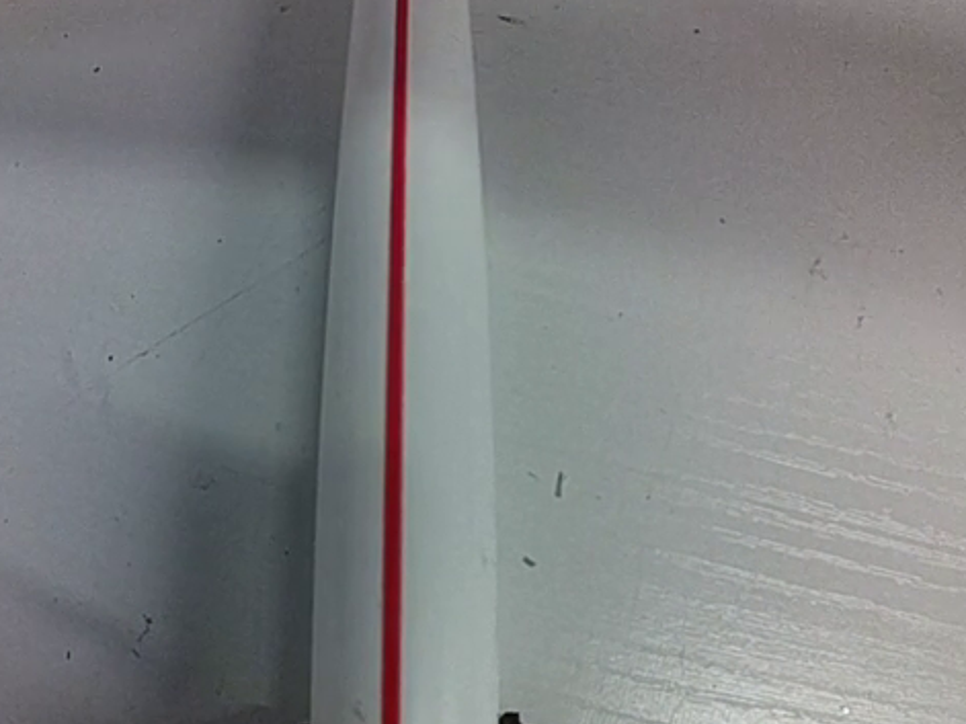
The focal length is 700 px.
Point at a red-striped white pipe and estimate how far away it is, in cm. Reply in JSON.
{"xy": [405, 669], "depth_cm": 8.4}
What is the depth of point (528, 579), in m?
0.10
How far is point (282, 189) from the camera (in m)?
0.14
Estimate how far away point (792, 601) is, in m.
0.10
